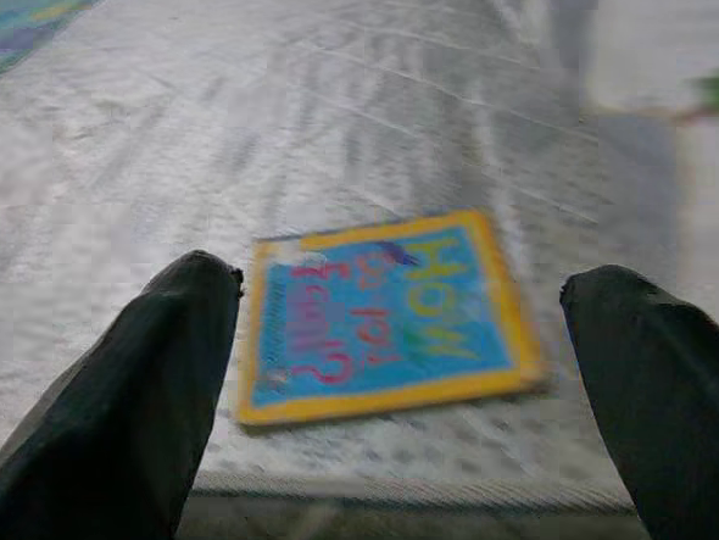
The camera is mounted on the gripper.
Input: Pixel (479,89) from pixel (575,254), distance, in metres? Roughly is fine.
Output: roughly 0.27 metres
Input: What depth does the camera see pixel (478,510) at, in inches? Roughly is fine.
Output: It's about 10 inches away.
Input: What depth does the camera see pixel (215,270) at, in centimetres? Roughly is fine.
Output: The depth is 10 centimetres.
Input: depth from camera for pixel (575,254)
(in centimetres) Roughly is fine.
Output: Its depth is about 36 centimetres.
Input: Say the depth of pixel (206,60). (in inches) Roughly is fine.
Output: Somewhere near 31 inches.
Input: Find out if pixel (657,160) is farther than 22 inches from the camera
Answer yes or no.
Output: No
